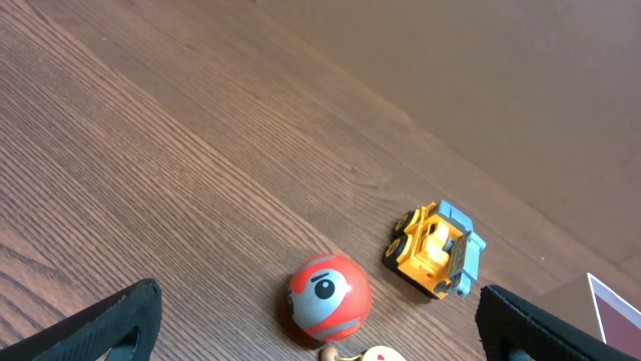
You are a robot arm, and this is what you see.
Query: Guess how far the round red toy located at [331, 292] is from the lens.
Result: 20.7 cm
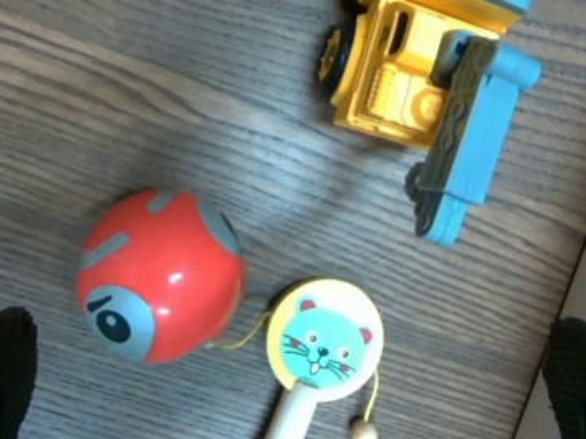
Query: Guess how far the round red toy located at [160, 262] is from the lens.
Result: 16.2 cm
